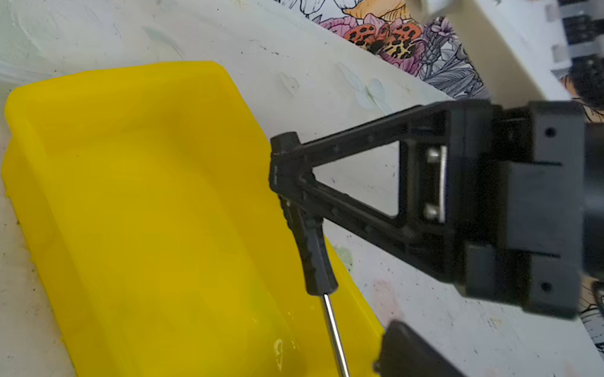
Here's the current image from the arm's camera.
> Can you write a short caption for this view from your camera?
A black robot gripper holds a dark-handled screwdriver over a yellow tray on a pale, paint-stained surface.
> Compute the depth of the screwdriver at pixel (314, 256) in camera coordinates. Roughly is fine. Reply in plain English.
Roughly 0.20 meters.
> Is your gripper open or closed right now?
Closed on a tool's handle
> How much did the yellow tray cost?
I can't tell what the yellow tray cost from a photo.
